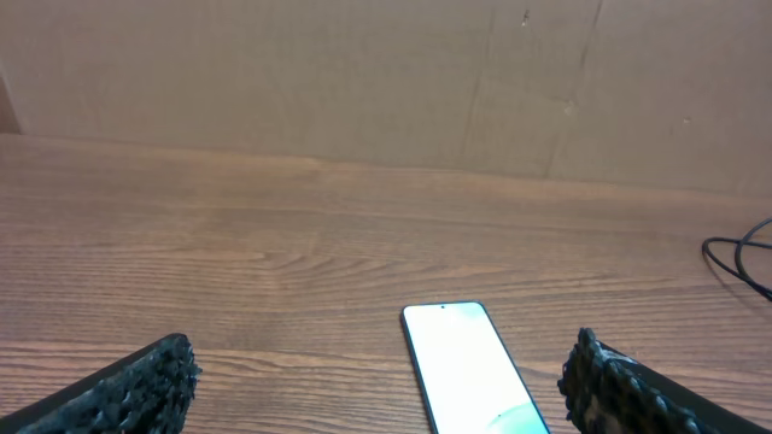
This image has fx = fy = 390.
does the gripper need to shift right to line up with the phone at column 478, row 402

Yes

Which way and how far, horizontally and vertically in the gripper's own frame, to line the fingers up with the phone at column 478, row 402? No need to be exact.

6 centimetres to the right, then 16 centimetres down

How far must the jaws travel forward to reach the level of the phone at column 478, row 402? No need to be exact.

11 centimetres

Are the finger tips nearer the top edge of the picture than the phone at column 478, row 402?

Yes

